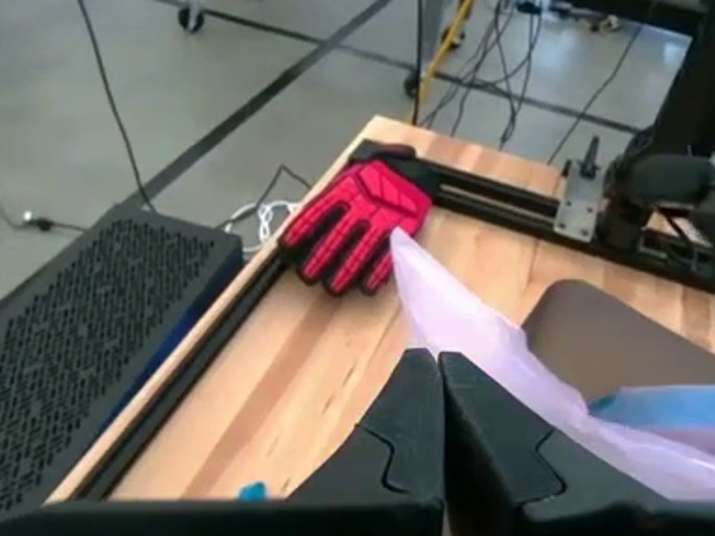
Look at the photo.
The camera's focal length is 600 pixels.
### How far from the point at [419, 479] is the red-and-black glove at [360, 222]? No need to be exact.
~63 centimeters

### How far from the point at [334, 6] is the point at [600, 101]? No need to be exact.
~162 centimeters

### How far from the point at [418, 95] is the point at [566, 45]? No need to be exact.
~124 centimeters

### How far from the point at [565, 218] is the point at [242, 181]? No need to be exact.
~159 centimeters

### does the red-and-black glove at [360, 222] sit closer to the lens than the point at [566, 45] does
Reply YES or NO.
YES

### Let me know the depth of the point at [418, 95]. No need to be exact.
~258 centimeters

